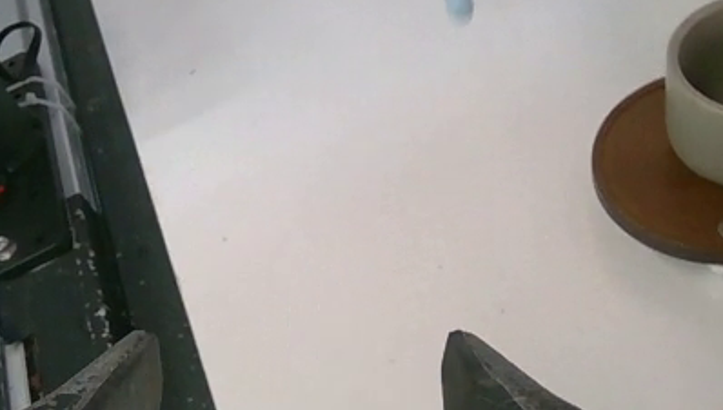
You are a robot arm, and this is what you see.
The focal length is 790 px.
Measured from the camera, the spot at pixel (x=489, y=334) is 34 centimetres away.
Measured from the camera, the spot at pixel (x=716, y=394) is 30 centimetres away.
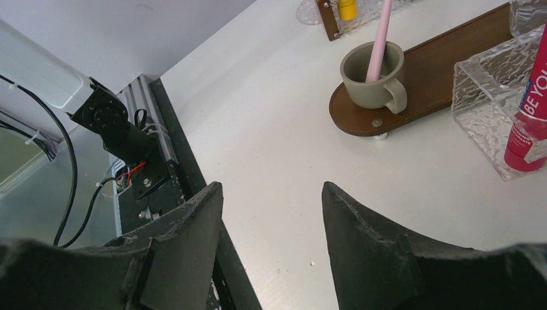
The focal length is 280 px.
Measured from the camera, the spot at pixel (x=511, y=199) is 25 centimetres away.
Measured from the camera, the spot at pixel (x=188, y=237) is 9 centimetres away.
